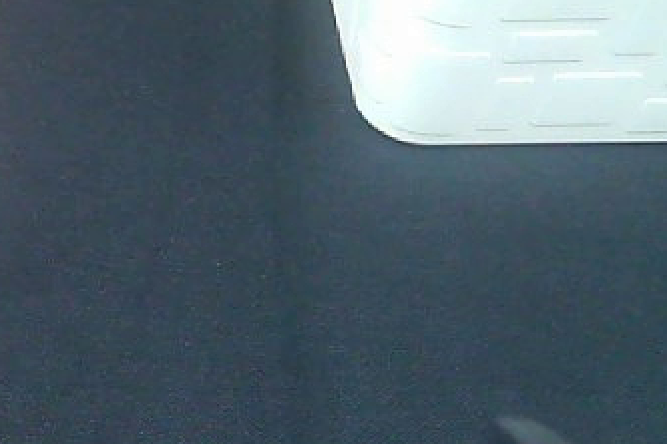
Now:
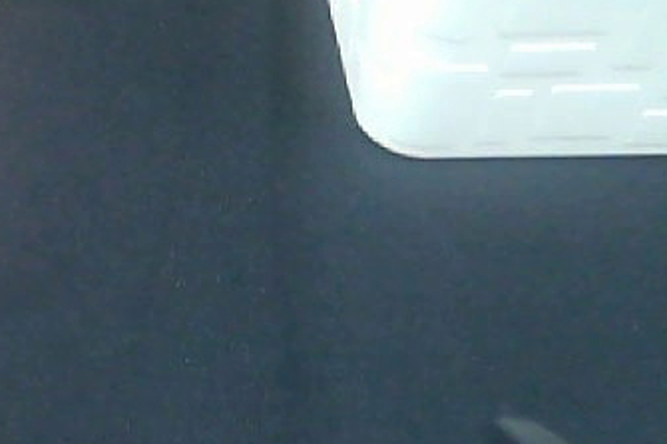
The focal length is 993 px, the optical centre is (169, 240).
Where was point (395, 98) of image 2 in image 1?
[397, 84]
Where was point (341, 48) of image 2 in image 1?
[342, 37]
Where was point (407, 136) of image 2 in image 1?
[408, 123]
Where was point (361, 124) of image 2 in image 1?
[362, 110]
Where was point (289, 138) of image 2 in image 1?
[290, 125]
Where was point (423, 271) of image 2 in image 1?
[424, 257]
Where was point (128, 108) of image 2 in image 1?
[129, 95]
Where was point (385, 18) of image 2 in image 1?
[386, 4]
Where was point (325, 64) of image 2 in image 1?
[326, 53]
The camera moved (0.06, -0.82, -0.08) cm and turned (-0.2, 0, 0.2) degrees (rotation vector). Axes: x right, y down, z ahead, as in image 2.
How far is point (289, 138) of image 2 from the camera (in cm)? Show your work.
In image 1: (290, 125)
Lens distortion: small
With the camera's turn undone = (290, 125) rotated by (0.2, 0, -0.2) degrees = (290, 121)
Parallax in y = 121 - 138 = -17 px
Pixels from centre = 121 - 240 = -119 px
Depth = (focal length * move down - pixels from centre * move ahead) / parallax = (993 * (-0.82) - (-119) * (-0.08)) / (-17) = (-814.26 - 9.52) / (-17) = -823.78 / (-17) = 48.5 cm
